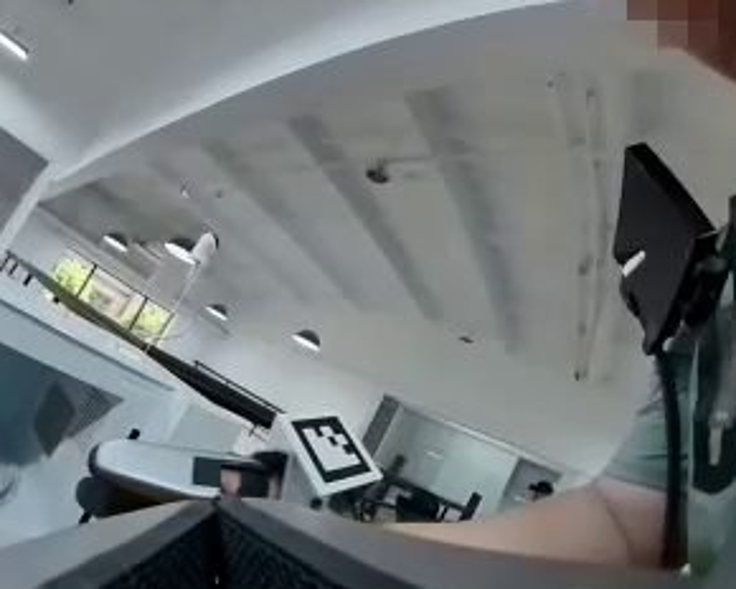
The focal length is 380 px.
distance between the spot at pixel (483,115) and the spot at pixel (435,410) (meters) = 4.7
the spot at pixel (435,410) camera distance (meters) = 6.4
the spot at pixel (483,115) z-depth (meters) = 3.0
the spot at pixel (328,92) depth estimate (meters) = 1.4
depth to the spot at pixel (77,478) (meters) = 0.3
